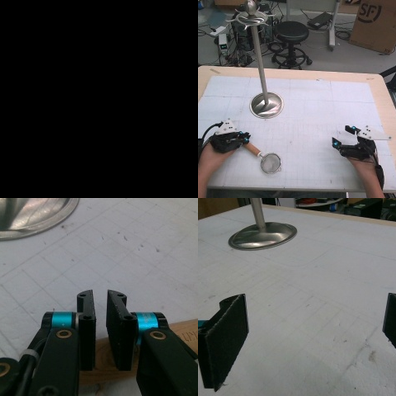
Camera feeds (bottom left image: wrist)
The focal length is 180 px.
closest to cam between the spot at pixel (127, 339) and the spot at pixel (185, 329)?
The spot at pixel (127, 339).
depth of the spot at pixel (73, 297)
Around 13.0 centimetres.
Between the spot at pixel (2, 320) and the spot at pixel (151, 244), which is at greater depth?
The spot at pixel (151, 244).
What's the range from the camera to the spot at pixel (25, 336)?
Around 11.1 centimetres.
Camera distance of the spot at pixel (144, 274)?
Around 14.9 centimetres.
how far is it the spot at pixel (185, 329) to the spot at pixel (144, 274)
Around 6.3 centimetres.
